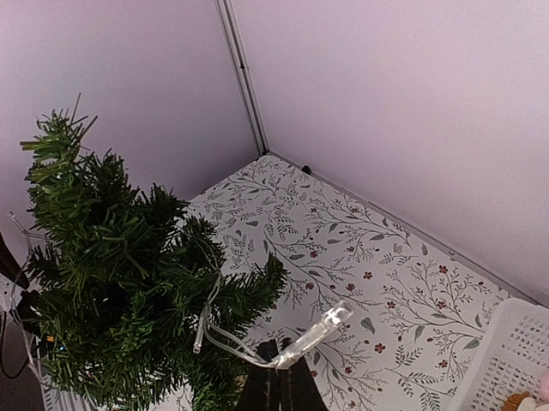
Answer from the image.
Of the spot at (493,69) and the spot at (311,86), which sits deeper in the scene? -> The spot at (311,86).
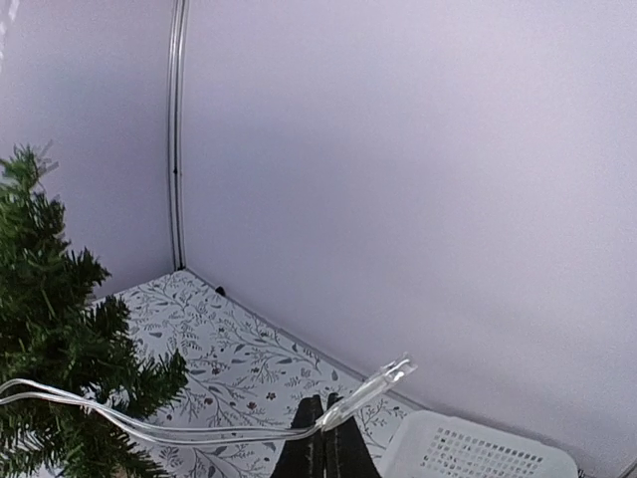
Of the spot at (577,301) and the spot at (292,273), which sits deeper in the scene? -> The spot at (292,273).
